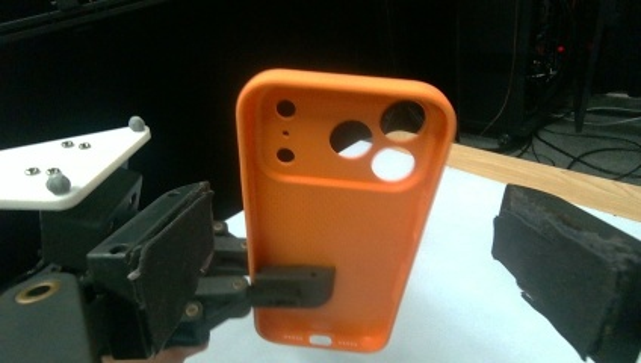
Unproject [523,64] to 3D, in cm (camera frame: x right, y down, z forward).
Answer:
(82.5, -47.0, 131.9)

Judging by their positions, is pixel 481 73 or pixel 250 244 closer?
pixel 250 244

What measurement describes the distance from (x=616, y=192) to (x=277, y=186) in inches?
18.36

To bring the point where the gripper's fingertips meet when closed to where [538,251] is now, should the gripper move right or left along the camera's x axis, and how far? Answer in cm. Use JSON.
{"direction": "right", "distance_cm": 4.0}

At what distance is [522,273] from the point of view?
78mm

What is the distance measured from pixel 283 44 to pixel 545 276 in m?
1.223

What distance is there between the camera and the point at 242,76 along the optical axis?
109.7 centimetres

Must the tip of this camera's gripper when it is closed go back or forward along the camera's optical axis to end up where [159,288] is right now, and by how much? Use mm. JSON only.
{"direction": "back", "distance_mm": 48}

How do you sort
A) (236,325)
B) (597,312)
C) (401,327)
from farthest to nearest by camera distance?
(236,325)
(401,327)
(597,312)

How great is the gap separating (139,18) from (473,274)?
3.228 feet

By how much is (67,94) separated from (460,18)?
137.2cm

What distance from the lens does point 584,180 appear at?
17.07 inches

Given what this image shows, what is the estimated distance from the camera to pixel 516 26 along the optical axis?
1214 mm

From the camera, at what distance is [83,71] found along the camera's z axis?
2.708ft

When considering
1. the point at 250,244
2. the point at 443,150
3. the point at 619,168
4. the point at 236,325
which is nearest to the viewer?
the point at 443,150

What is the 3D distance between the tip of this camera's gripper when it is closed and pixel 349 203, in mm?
28

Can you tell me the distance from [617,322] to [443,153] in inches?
2.90

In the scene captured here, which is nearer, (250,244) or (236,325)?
(250,244)

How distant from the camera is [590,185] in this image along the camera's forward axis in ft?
1.388

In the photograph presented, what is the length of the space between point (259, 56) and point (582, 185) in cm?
98.5

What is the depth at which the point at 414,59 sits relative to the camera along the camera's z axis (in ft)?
4.887

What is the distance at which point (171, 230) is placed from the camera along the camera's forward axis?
69 mm

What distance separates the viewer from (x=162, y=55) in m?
0.923

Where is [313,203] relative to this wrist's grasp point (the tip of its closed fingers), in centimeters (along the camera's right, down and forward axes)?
(-1.2, 0.3, 2.9)

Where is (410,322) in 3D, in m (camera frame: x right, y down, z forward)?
(0.085, 0.134, 0.307)

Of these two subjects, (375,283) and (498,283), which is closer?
(375,283)

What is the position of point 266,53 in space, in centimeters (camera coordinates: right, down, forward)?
(-18.4, -43.9, 113.4)
